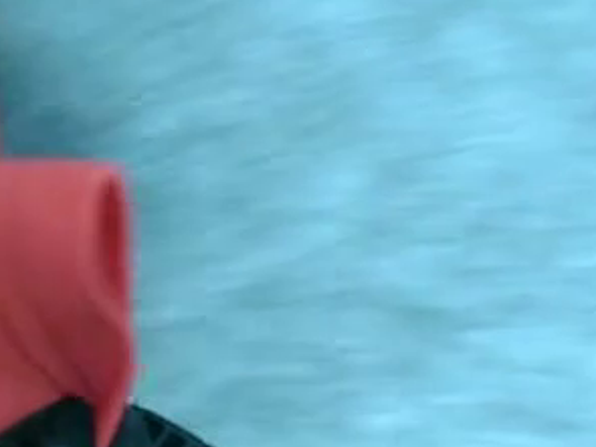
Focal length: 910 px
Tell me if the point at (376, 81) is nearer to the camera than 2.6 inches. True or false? false
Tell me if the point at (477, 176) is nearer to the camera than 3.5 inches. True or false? false
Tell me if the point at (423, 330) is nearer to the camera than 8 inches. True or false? true
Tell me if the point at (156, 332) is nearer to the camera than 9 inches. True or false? true
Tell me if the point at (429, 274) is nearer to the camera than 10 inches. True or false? true
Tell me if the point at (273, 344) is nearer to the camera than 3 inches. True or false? false
